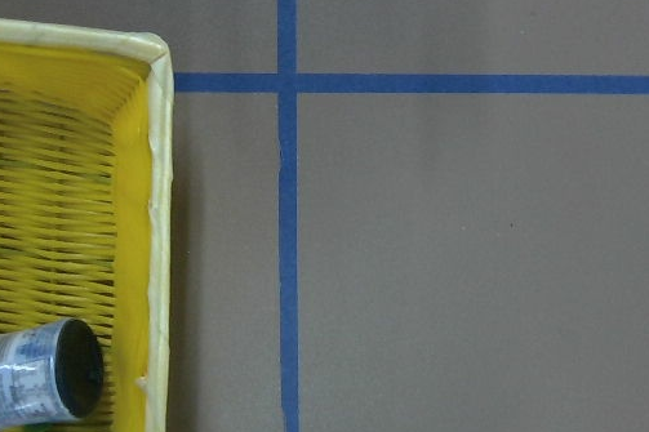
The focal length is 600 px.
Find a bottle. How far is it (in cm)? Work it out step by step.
Location: (13, 379)
Edges: (1, 334), (16, 426)
Size in pixels = sqrt((16 - 1)**2 + (426 - 334)**2) = 93 px
True size ~ 4.3 cm
Distance from the camera = focal length * true size / size in pixels = 600 * 4.3 / 93 = 27.7 cm
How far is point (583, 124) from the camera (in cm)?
33.2
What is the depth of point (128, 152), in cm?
27.5
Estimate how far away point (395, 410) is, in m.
0.340
